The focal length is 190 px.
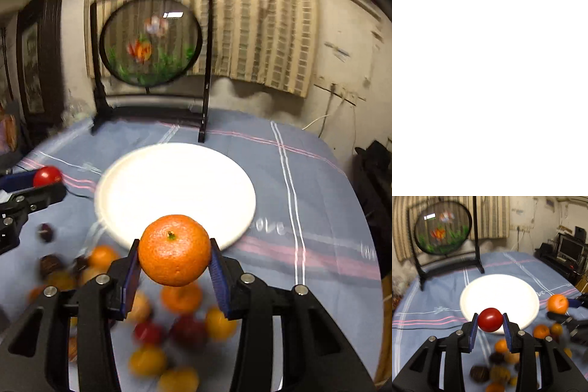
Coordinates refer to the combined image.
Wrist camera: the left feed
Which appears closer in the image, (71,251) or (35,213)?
(71,251)

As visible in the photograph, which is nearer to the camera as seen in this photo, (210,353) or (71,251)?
(210,353)

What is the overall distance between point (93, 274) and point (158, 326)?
3.65 inches

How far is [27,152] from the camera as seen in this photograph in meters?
1.331

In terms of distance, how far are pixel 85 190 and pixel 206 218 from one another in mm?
228

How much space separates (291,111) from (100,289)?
1.201 metres

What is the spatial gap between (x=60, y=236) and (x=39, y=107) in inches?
64.59

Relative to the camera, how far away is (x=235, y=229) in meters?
0.247

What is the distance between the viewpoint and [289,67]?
2.281ft

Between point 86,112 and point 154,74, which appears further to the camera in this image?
point 86,112

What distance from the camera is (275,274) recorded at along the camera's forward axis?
0.223m

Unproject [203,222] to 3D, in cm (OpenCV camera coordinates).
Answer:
(1.1, 4.0, 27.8)

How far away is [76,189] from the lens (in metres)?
0.311

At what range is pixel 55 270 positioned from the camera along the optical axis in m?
0.176

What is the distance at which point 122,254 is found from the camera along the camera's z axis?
232 mm

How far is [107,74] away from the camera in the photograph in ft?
3.009

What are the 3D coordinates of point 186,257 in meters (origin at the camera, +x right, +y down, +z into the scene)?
(-0.004, 0.030, 0.089)
